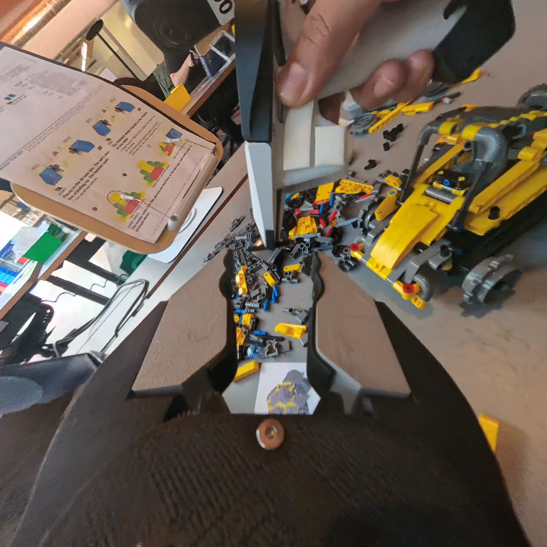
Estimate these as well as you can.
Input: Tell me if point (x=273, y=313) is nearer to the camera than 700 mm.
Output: yes
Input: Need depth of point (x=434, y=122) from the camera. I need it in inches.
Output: 6.1 in
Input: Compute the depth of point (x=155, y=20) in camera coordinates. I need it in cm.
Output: 14.4 cm
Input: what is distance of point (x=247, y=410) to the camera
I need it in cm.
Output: 22.7 cm
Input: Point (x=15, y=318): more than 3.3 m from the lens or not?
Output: no
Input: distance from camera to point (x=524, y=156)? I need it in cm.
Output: 14.7 cm
